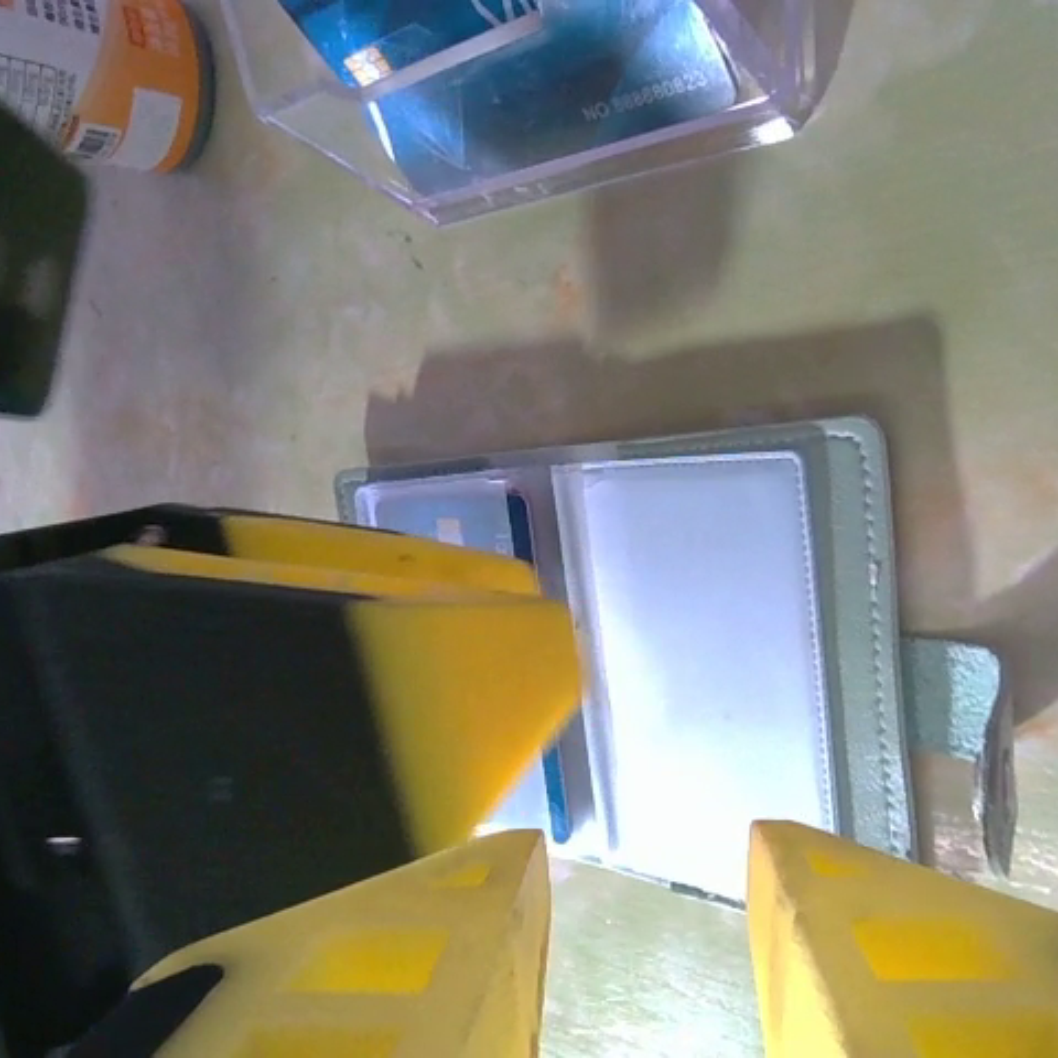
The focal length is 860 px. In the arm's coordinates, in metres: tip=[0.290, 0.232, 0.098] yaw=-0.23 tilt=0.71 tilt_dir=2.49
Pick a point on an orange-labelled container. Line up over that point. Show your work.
Orange-labelled container: pixel (131, 78)
Where the gripper would land: (916, 671)
Offset right in the image ≈ -0.217 m
Offset up in the image ≈ 0.142 m
Image right, in the arm's axes = (cos(yaw), sin(yaw)) = (cos(-0.23), sin(-0.23)) = (0.974, -0.228)
Image up, in the arm's axes = (-sin(yaw), cos(yaw)) = (0.228, 0.974)
Move = offset right × image right + offset up × image up = -0.217 × (0.974, -0.228) + 0.142 × (0.228, 0.974) = (-0.179, 0.188) m
Target = tip + move = (0.290, 0.232) + (-0.179, 0.188) = (0.111, 0.420) m
Length of the move = √((-0.179)² + 0.188²) = 0.260 m
Lined up before moving (within 0.02 m)? 0.260 ≥ 0.02, so no
